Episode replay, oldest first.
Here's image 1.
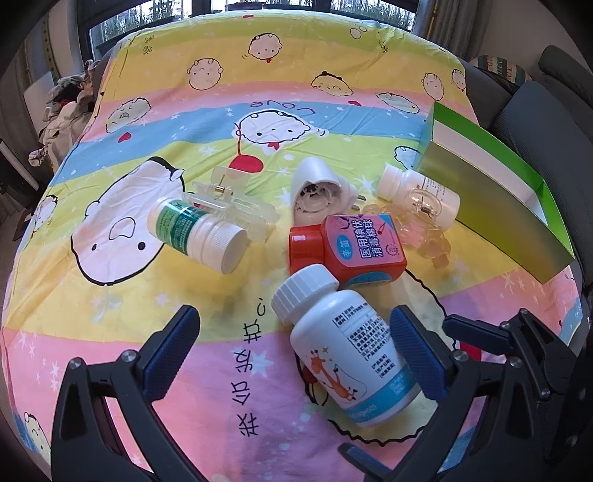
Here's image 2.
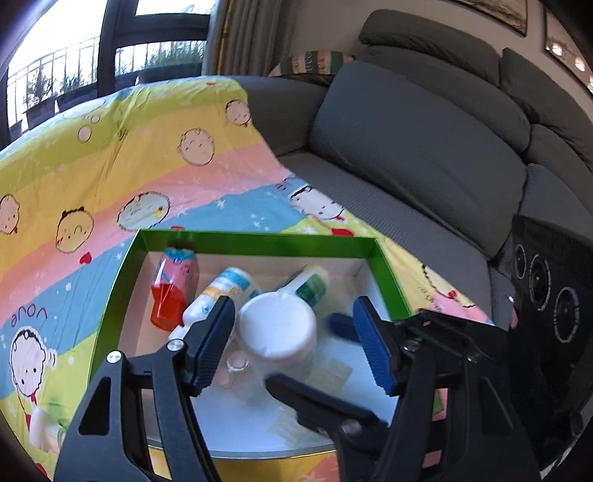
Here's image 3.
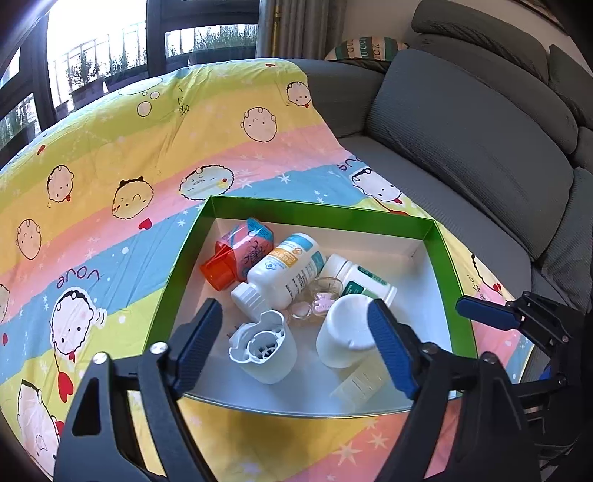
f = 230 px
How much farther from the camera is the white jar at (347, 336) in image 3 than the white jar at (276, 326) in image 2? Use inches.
1.2
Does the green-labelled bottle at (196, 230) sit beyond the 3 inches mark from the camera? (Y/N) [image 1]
Y
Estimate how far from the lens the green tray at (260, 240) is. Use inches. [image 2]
9.3
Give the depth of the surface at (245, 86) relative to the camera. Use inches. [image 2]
19.2
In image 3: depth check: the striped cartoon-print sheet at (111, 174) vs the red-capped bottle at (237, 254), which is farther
striped cartoon-print sheet
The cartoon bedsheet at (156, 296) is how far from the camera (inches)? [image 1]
6.1
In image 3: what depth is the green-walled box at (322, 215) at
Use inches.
9.9
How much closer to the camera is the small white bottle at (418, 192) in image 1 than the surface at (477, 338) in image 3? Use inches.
1.2
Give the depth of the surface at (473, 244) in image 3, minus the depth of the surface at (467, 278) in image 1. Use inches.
7.0
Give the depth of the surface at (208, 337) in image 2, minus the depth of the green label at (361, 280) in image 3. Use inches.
-5.5
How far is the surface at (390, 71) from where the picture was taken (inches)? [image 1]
16.4
